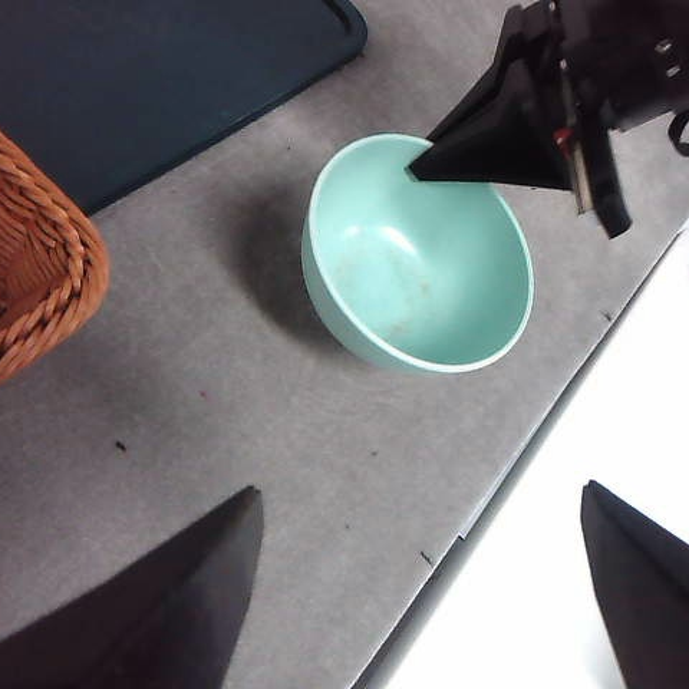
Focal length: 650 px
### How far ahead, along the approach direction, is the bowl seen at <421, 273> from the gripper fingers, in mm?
roughly 259 mm

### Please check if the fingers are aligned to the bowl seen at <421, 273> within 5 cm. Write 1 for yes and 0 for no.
1

